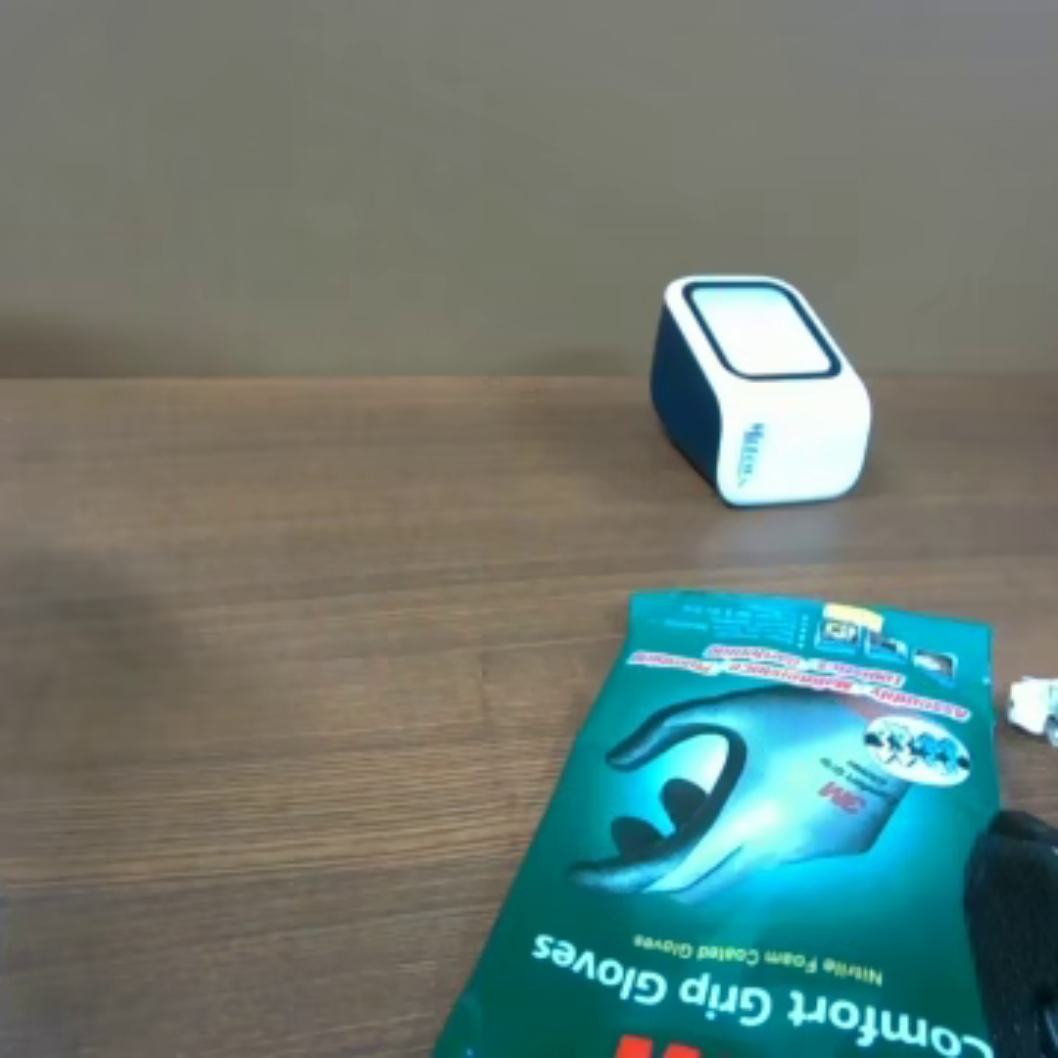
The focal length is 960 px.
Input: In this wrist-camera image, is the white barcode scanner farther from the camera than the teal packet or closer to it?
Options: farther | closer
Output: farther
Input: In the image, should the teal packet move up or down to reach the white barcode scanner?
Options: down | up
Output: up
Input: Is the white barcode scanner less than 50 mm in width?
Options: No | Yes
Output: No
